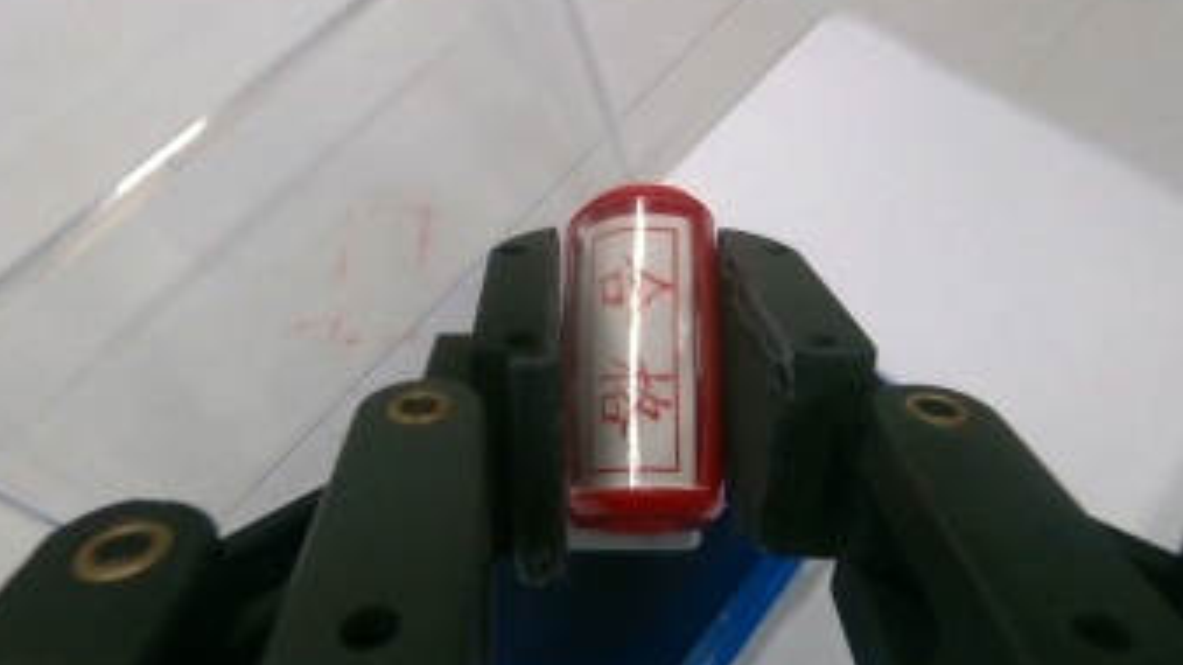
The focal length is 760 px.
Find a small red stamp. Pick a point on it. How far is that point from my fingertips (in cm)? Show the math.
Where the fingertips would meet: at (618, 334), depth ≈ 10.8 cm
Small red stamp: at (642, 372), depth ≈ 10.3 cm
Forward = object depth - fingertip depth = 10.3 - 10.8 = -0.5 cm
Right of the fingertips ≈ 0.3 cm
Down from the fingertips ≈ 0.5 cm
Total distance = √(forward² + right² + down²) = √((-0.5)² + 0.3² + 0.5²) = 0.8 cm
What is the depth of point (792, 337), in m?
0.085
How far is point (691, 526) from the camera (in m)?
0.105
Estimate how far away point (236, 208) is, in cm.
22.1
